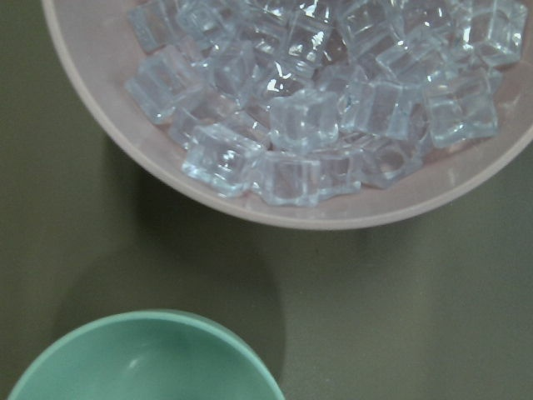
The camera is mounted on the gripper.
<question>If the camera faces along -z, as in OpenGL, which would have the smaller z coordinate, the ice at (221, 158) or the light blue cup?</question>
<answer>The light blue cup.</answer>
<question>Which side of the image, left or right, is nearer to the light blue cup?</question>
<answer>Left.</answer>
<question>If a depth image from this camera shows near things brighter, would the ice appear darker than the light blue cup?</question>
<answer>No.</answer>
